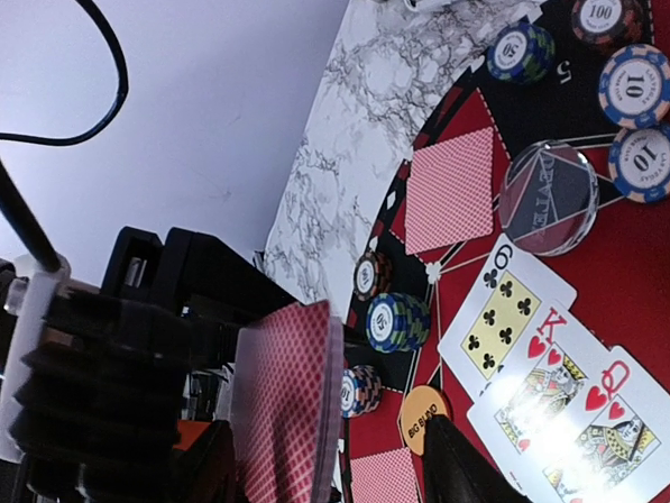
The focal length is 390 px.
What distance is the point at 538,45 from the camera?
17.7 cm

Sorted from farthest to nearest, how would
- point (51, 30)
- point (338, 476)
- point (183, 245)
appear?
point (51, 30) → point (338, 476) → point (183, 245)

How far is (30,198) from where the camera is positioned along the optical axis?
0.561m

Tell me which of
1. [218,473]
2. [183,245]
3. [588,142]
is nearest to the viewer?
[218,473]

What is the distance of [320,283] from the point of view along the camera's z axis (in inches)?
17.11

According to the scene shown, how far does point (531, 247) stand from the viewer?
0.183 m

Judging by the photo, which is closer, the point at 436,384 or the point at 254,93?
the point at 436,384

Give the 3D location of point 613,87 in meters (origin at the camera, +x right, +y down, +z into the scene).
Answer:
(0.129, -0.075, 0.136)

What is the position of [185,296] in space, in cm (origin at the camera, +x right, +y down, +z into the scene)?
(-5.3, 1.6, 13.1)

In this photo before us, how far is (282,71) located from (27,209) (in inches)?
23.74

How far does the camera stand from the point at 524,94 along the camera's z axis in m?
0.203

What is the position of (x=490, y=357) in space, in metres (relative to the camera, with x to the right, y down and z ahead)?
(0.088, 0.060, 0.202)

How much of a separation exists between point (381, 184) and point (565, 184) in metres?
0.199

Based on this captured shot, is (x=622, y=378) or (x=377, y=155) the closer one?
(x=622, y=378)

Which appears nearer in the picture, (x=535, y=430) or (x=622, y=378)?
(x=622, y=378)

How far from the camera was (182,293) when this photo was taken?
125 mm

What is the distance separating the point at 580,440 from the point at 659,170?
12.5cm

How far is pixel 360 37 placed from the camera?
446mm

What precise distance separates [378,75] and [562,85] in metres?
0.245

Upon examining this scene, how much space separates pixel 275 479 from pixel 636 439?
5.71 inches

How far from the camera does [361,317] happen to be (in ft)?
1.101

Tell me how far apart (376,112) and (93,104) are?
467 mm

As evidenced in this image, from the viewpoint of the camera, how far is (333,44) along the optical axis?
575 millimetres
